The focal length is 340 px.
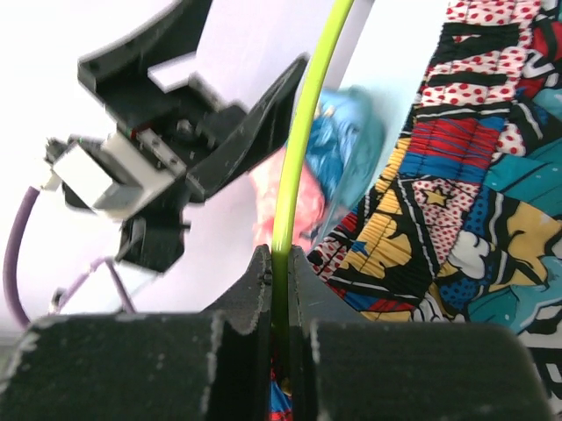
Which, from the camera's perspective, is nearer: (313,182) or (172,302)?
(313,182)

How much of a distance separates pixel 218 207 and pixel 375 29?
0.551m

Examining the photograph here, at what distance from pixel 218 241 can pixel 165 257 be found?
0.523 m

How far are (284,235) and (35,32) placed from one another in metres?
0.715

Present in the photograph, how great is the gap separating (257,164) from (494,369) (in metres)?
0.262

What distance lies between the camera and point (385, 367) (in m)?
0.032

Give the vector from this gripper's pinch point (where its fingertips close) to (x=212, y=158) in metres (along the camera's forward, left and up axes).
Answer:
(0.104, 0.053, 0.057)

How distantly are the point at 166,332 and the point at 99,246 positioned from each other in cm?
83.8

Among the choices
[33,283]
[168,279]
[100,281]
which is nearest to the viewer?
[100,281]

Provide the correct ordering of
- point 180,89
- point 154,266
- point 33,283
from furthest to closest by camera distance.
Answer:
point 33,283, point 154,266, point 180,89

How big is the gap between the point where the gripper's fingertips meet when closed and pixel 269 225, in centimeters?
53.7

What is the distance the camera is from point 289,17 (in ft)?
2.509

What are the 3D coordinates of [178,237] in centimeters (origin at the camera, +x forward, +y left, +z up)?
(36.1, 11.2, -2.6)

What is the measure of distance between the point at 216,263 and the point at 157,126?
66.9cm

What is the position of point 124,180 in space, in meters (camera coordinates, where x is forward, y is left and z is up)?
(0.243, 0.114, 0.023)

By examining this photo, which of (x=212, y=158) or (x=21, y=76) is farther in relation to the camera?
(x=21, y=76)

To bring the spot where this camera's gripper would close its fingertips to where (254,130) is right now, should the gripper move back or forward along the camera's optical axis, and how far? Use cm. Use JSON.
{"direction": "forward", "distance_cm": 10.7}

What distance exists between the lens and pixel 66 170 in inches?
8.49

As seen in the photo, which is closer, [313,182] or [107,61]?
[107,61]

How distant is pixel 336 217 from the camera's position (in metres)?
0.667

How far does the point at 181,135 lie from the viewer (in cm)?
28.4

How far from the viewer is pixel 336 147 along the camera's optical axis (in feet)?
2.187

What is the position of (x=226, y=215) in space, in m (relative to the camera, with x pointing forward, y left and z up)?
(0.869, 0.146, -0.007)

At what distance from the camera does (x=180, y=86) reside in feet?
1.022

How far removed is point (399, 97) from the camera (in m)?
0.652

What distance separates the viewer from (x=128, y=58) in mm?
261

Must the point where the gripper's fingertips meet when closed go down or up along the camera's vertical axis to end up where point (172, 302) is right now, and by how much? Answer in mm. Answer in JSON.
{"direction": "down", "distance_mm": 216}
